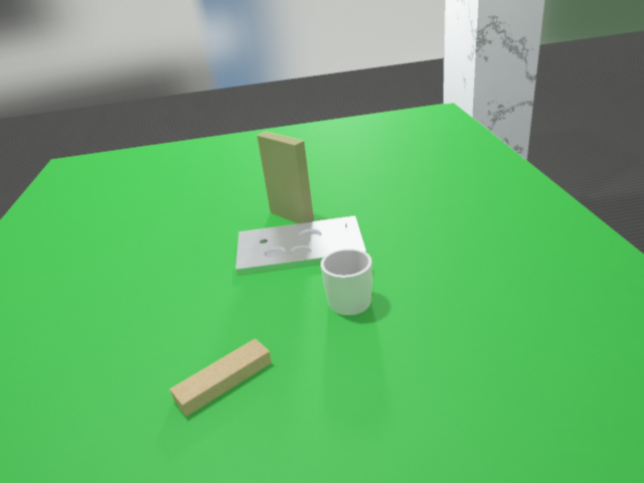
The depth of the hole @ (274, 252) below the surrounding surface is 6mm.
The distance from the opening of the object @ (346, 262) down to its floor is 68mm.
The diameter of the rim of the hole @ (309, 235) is 44mm.
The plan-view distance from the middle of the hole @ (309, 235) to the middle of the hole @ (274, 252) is 76mm.
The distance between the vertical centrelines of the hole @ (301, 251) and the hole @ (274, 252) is 46mm.
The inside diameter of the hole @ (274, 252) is 37mm.
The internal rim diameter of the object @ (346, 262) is 65mm.
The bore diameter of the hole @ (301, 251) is 37mm.
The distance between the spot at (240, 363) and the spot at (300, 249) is 288mm.
